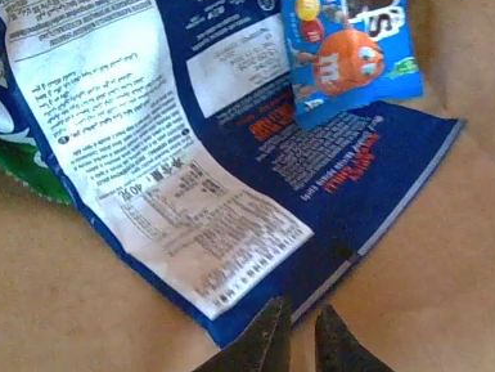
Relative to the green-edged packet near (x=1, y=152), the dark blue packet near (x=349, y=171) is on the right in the image.
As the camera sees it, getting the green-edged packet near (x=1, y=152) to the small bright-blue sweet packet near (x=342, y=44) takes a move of 4.8 inches right, 2.2 inches up and 1.8 inches forward.
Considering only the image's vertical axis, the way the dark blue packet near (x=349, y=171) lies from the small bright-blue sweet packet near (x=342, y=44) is down.
